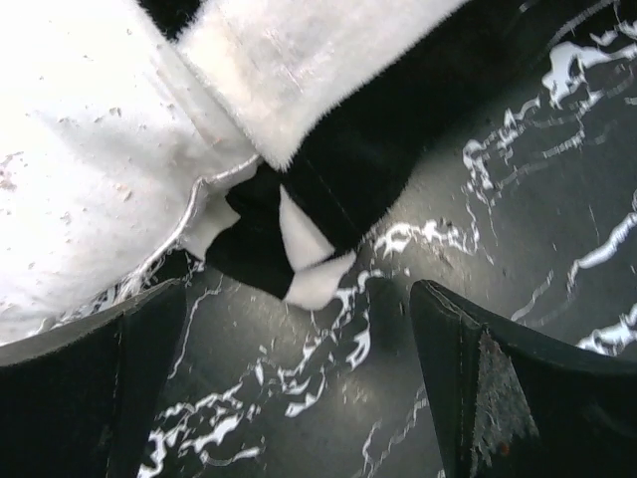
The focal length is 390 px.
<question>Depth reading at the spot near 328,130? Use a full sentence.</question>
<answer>The estimated depth of the spot near 328,130 from the camera is 16.6 centimetres.</answer>
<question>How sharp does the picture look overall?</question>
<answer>Somewhat soft and grainy</answer>
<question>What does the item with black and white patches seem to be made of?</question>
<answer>It seems to be made of soft fabric.</answer>
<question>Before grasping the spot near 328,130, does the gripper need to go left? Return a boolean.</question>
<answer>false</answer>
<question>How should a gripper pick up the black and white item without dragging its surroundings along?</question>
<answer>Pinch a loose fold or corner gently and lift it slowly, checking that nothing else is caught.</answer>
